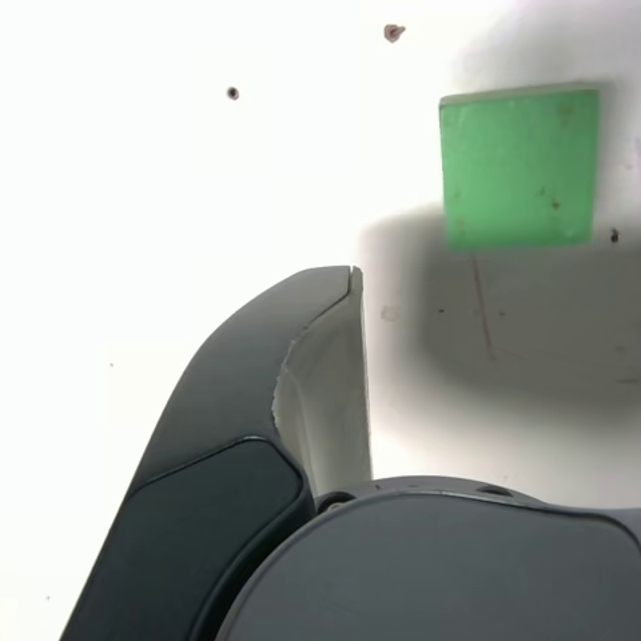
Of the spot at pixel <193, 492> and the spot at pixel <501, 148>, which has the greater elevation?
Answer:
the spot at pixel <193, 492>
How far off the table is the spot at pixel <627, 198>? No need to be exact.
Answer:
0 in
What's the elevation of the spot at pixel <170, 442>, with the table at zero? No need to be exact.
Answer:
5 in
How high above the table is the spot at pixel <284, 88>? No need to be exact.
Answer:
0 in
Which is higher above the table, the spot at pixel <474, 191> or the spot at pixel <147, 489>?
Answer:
the spot at pixel <147, 489>
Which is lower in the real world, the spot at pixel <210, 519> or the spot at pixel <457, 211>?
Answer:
the spot at pixel <457, 211>
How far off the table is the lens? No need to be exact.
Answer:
7 in
